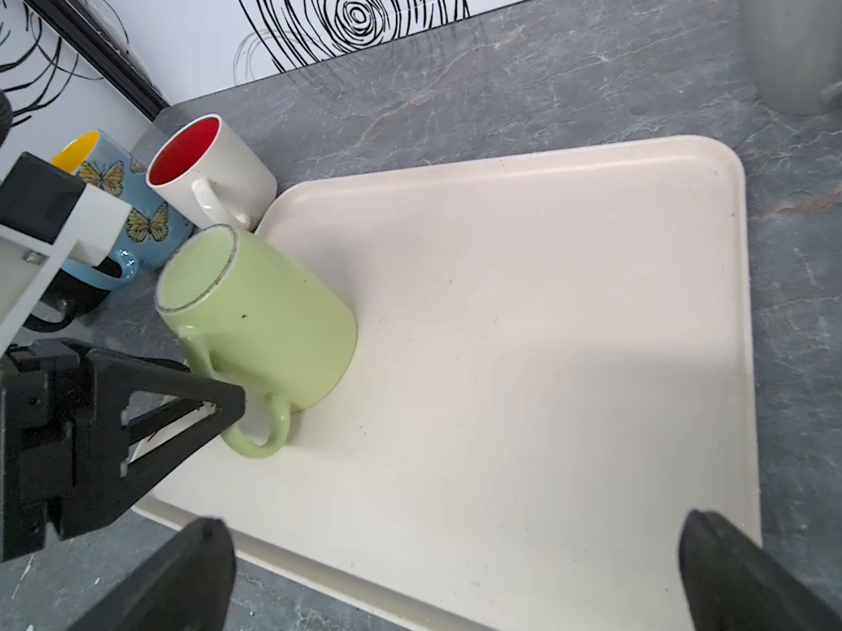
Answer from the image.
To centre the green mug located at x=264, y=328, which direction would be productive to pan, left or right?
left
In normalised coordinates running from -1 at the left edge to +1 at the right edge, is the green mug located at x=264, y=328's horizontal coordinate negative or positive?
negative
